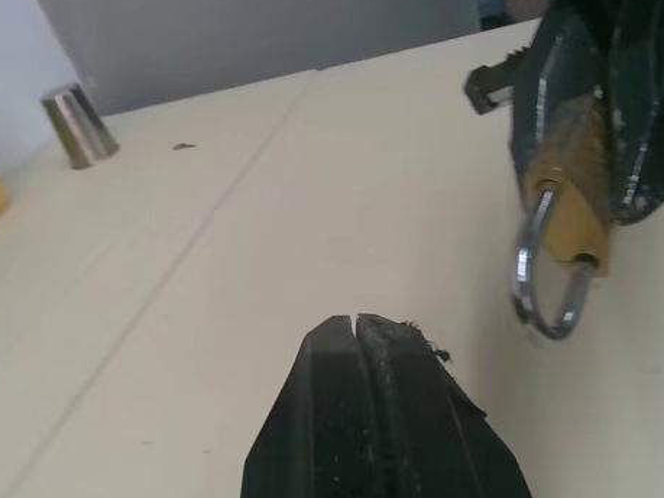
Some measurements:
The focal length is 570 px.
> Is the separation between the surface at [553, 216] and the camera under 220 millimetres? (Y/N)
Y
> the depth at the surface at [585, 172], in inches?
The surface at [585, 172] sits about 3.9 inches away.
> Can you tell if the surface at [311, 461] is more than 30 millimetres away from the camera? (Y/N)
Y
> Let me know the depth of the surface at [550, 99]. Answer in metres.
It's 0.111 metres away.
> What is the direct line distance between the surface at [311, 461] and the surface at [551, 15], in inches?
4.1 inches or so.
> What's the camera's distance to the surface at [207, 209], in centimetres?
Around 41.4 centimetres.
